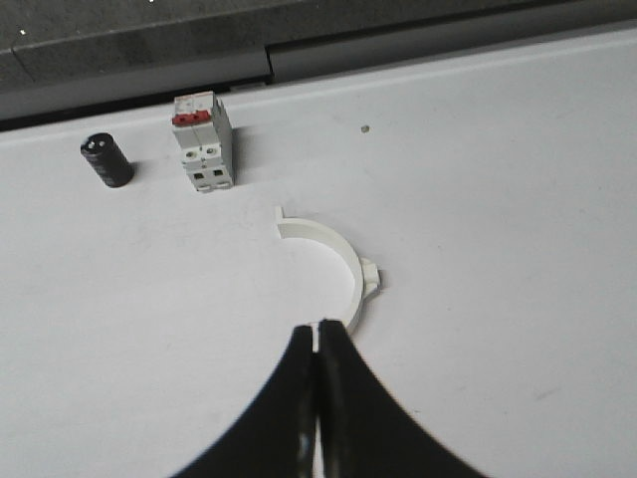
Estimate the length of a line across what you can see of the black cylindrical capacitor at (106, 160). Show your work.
Real size ≈ 2.7 cm
Edges: (95, 169), (119, 151)
Apparent size = √((119 − 95)² + (169 − 151)²) = 30 px
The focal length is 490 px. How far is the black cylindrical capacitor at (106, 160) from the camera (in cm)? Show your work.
Distance from the camera = focal length × real size ÷ apparent size = 490 × 2.7 ÷ 30 = 44.1 cm
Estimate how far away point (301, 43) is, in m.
0.509
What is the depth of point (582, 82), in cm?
47.3
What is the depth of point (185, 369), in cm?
35.9
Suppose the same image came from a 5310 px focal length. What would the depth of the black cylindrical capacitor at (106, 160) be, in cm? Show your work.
Distance from the camera = focal length × real size ÷ apparent size = 5310 × 2.7 ÷ 30 = 477.9 cm
